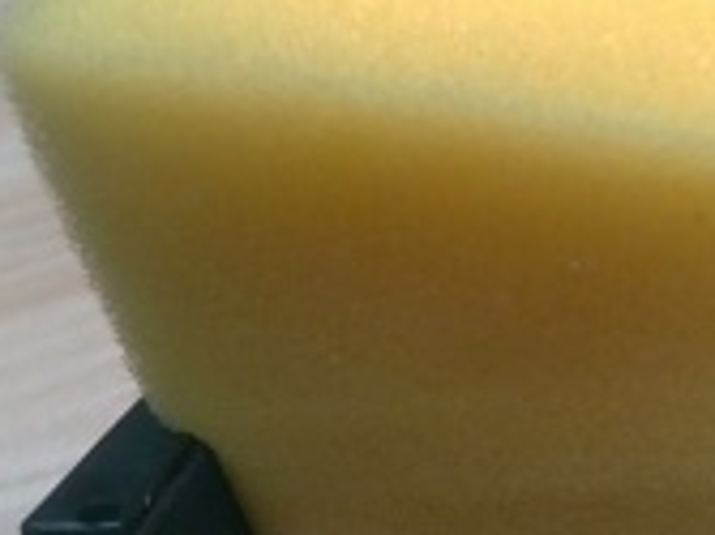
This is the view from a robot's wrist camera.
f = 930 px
the spot at (700, 494) z distance from camera: 0.062 meters
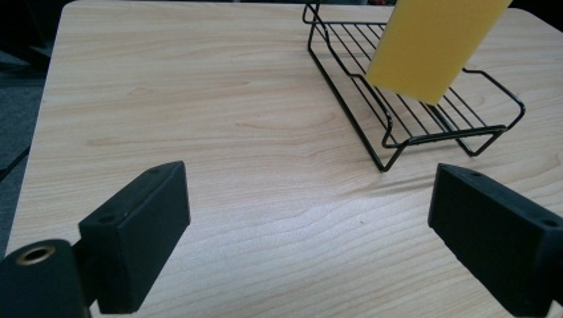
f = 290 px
the spot at (324, 101) z distance from camera: 0.300 meters
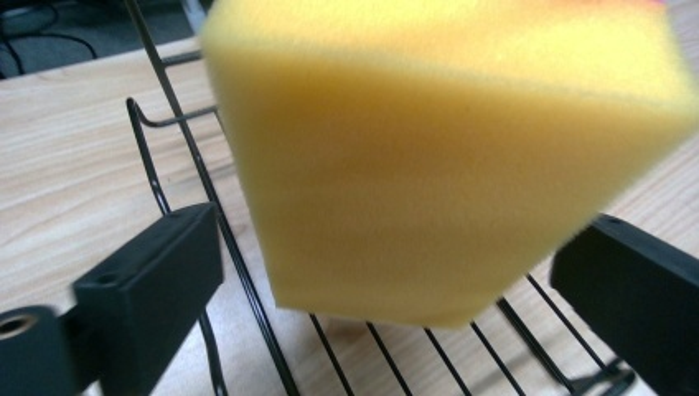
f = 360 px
the spot at (632, 339) z distance from camera: 0.070 meters
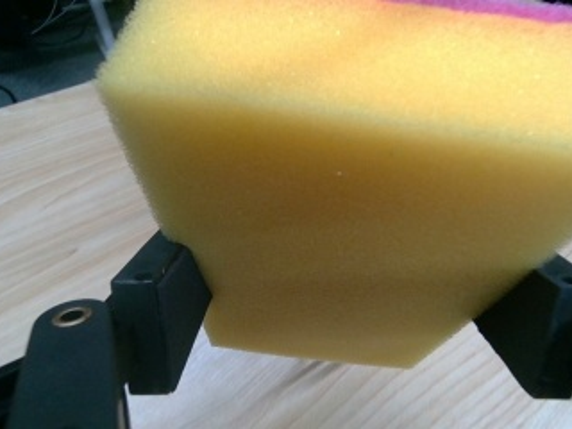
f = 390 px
the spot at (49, 286) z distance from camera: 0.241 meters
